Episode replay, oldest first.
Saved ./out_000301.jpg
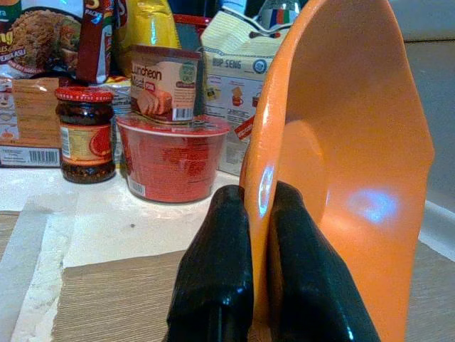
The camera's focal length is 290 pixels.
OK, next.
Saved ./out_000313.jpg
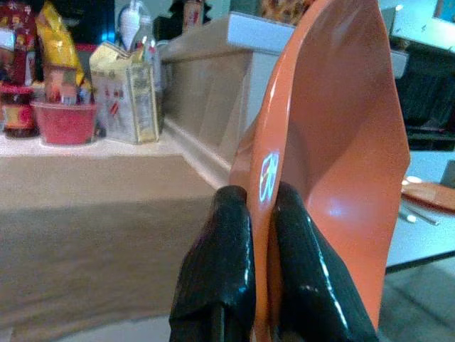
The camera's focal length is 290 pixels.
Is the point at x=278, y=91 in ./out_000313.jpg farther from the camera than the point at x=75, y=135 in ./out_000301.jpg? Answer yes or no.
No

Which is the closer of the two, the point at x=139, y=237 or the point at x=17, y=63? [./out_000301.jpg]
The point at x=139, y=237

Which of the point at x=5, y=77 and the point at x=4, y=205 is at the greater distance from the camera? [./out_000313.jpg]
The point at x=5, y=77

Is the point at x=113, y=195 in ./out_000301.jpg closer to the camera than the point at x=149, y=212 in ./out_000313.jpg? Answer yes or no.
Yes

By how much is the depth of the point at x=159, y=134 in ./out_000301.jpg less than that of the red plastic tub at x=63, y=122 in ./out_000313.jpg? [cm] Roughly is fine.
32 centimeters

